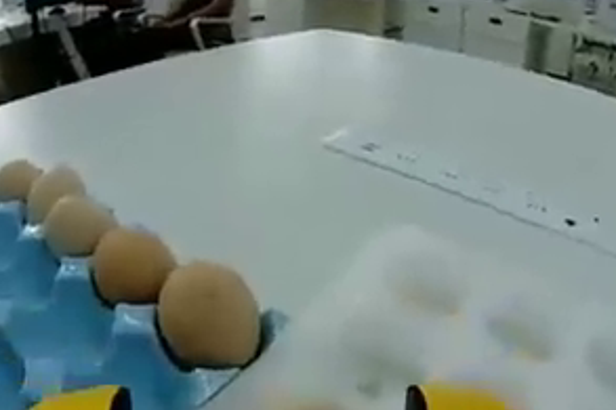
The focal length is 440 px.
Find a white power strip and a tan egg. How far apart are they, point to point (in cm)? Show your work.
White power strip: pixel (520, 202), depth ≈ 33.3 cm
Tan egg: pixel (207, 303), depth ≈ 17.2 cm
Offset in the image plane ≈ 24.0 cm
Depth offset = 33.3 - 17.2 = 16.1 cm
Straight-line distance = sqrt(offset in the image plane^2 + depth offset^2) = sqrt(24.0^2 + 16.1^2) = 28.9 cm
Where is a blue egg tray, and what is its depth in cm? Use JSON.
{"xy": [1, 324], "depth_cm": 16.5}
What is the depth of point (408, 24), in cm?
259.3
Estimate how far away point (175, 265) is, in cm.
20.4
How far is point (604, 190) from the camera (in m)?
0.350
